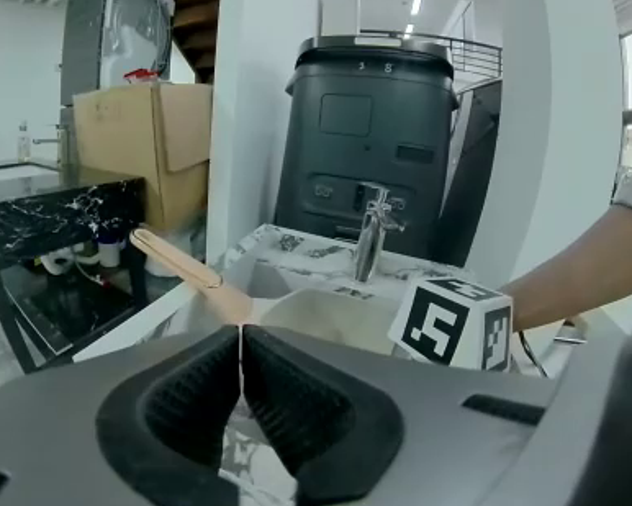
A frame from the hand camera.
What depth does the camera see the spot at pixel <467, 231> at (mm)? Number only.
900
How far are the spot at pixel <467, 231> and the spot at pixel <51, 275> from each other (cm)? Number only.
176.7
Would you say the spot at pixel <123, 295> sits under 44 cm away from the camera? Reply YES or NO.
NO
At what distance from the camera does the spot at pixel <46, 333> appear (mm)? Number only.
527
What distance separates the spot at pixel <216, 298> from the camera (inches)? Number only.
11.2
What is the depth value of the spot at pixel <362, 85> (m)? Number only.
0.694
